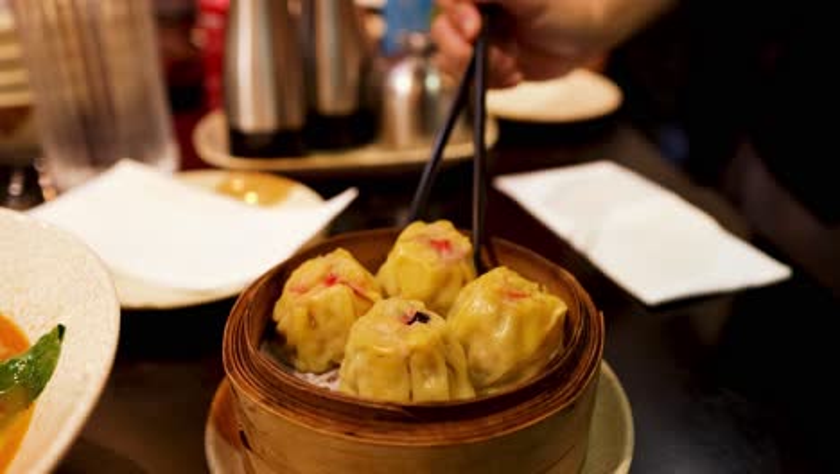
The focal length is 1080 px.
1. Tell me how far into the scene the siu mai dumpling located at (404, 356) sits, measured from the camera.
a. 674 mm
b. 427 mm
b
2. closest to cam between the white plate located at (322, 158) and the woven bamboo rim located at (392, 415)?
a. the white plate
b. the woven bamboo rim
b
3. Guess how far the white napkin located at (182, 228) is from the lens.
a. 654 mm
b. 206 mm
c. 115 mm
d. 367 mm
a
